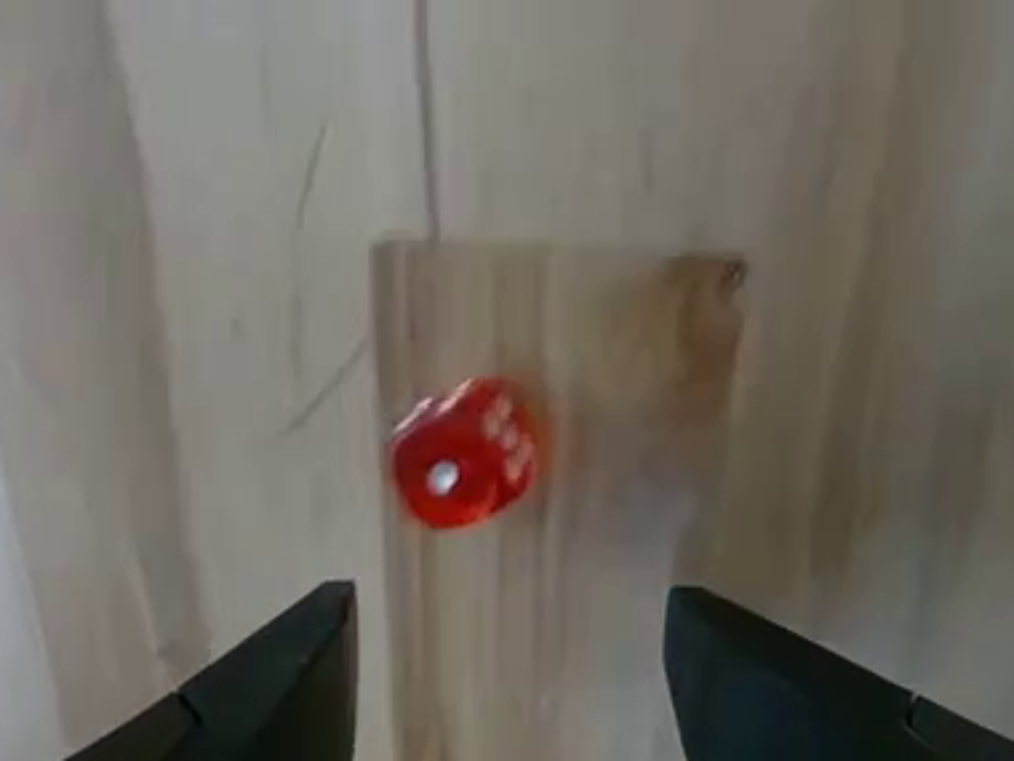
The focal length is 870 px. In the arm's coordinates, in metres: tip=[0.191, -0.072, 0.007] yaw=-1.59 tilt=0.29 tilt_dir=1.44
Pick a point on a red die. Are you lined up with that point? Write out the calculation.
Red die: at (462, 444)
Where the gripper would land: (527, 602)
Error right in the image ≈ -0.006 m
Error up in the image ≈ 0.025 m
Image right, in the arm's axes = (cos(yaw), sin(yaw)) = (cos(-1.59), sin(-1.59)) = (-0.019, -1.000)
Image up, in the arm's axes = (-sin(yaw), cos(yaw)) = (1.000, -0.019)
Move = error right · image right + error up · image up = -0.006 · (-0.019, -1.000) + 0.025 · (1.000, -0.019) = (0.025, 0.006) m
Target = tip + move = (0.191, -0.072) + (0.025, 0.006) = (0.216, -0.066) m
Distance to move = √(0.025² + 0.006²) = 0.026 m
Lined up (within 0.02 m)? 0.026 ≥ 0.02, so no
